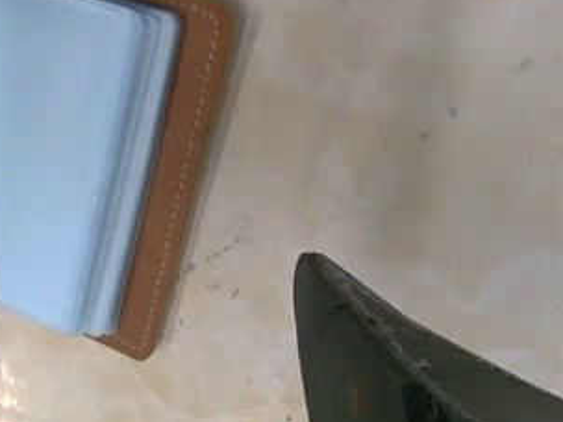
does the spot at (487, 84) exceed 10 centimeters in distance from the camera yes
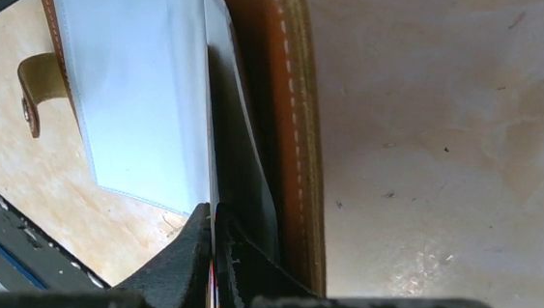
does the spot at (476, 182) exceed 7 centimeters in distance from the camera yes
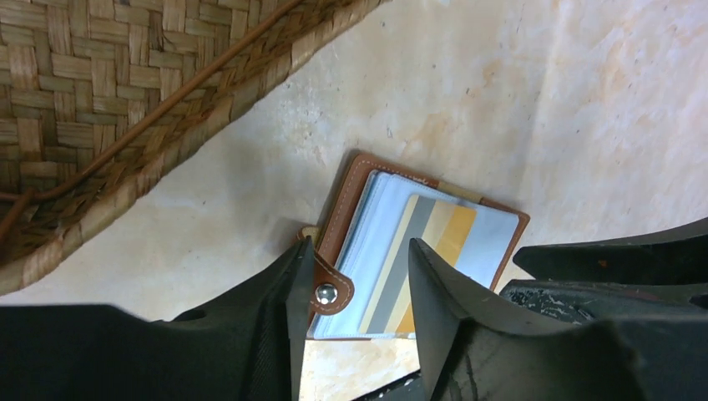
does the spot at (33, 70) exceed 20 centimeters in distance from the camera no
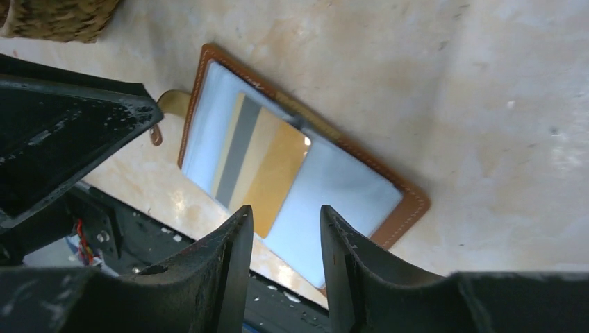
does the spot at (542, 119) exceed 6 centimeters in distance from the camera yes
